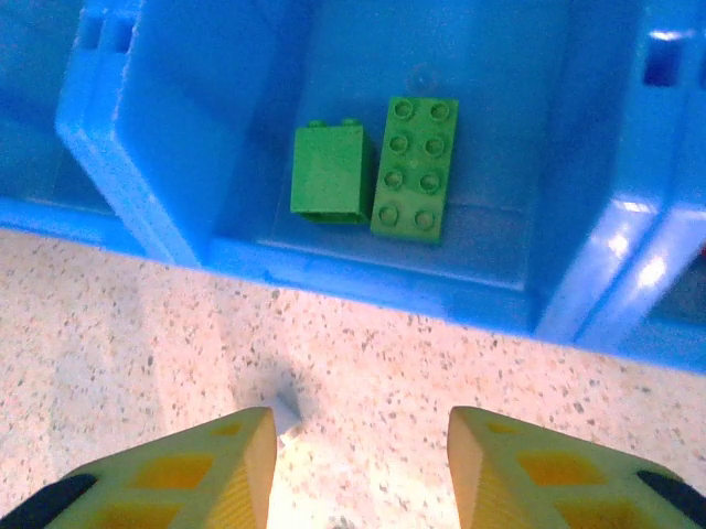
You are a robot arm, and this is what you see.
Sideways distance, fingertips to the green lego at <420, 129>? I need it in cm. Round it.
Laterally, the green lego at <420, 129> lies away from the gripper tips by 3 centimeters right.
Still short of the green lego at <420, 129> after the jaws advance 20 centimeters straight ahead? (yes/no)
No
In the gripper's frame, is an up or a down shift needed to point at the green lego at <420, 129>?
For pointing at the green lego at <420, 129>, the required vertical shift in the gripper's own frame is up.
